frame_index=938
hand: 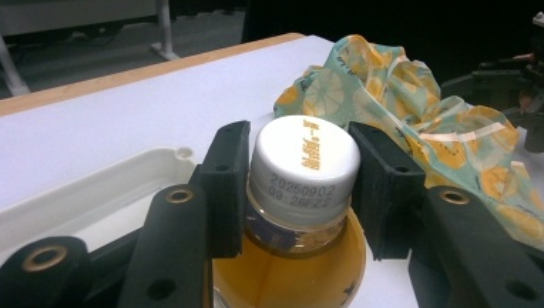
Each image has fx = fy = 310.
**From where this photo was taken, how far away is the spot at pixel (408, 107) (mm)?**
Depth: 333mm.

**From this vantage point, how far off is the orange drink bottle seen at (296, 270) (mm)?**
Roughly 98mm.

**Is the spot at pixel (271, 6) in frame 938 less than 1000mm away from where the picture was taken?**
No.

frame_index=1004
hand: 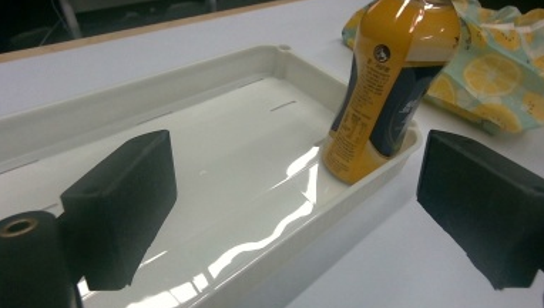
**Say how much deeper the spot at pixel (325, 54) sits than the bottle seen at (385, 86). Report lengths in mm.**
238mm, approximately.

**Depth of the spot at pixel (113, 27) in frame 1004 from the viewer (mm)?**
Depth: 1893mm.

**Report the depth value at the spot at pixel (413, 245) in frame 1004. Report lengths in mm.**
221mm from the camera.

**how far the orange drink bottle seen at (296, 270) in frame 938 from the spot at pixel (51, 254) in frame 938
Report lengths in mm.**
It's about 66mm.

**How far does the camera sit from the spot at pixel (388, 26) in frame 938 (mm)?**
Around 1229mm.

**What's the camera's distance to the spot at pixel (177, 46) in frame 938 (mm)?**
2021mm or so.

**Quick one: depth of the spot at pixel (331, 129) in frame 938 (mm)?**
Around 104mm.

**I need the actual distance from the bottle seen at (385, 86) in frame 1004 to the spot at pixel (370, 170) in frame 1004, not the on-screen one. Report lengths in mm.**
Close to 73mm.

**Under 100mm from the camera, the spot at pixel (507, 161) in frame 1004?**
Yes.

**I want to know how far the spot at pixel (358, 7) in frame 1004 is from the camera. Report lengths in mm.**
It's 597mm away.

